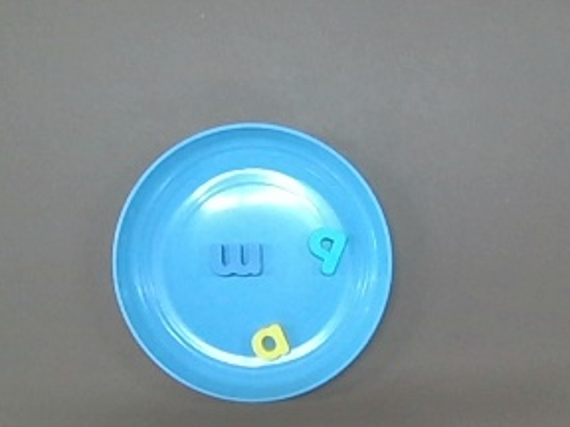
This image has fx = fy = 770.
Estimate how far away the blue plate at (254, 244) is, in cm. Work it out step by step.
Actual size ≈ 19.6 cm
Opposite edges: (113, 262), (390, 262)
Size in pixels = 390 − 113 = 277 px
Depth = focal length × actual size / size in pixels = 770 × 19.6 / 277 = 54.5 cm
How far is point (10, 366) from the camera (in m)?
0.573
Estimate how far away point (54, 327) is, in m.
0.571
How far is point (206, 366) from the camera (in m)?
0.557
